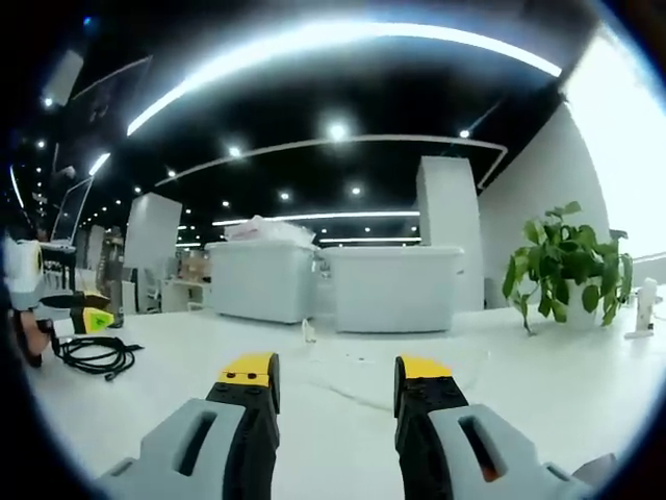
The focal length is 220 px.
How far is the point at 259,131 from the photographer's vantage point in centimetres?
269.4

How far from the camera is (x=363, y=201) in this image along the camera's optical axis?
4.816 metres

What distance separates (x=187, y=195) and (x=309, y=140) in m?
3.756

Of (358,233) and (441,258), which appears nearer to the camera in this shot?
(441,258)

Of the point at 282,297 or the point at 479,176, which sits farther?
the point at 479,176

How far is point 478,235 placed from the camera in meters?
2.500

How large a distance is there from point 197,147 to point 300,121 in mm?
1888

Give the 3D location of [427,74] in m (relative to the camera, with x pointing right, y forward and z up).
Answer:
(0.886, 1.626, 1.846)

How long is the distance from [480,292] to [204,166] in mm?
4748

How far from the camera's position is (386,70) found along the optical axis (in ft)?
5.510

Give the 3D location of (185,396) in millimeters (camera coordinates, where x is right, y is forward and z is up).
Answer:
(-187, 167, -174)

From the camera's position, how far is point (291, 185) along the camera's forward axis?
168.01 inches

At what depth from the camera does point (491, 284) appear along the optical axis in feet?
10.855

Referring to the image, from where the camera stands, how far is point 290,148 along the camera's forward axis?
3.119 m

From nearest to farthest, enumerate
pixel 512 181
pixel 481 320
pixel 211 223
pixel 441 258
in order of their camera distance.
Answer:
1. pixel 441 258
2. pixel 481 320
3. pixel 512 181
4. pixel 211 223

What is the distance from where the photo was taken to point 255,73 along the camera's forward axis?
5.554 ft

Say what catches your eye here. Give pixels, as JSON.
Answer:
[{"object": "potted plant", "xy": [567, 266]}]

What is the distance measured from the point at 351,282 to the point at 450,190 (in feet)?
8.784
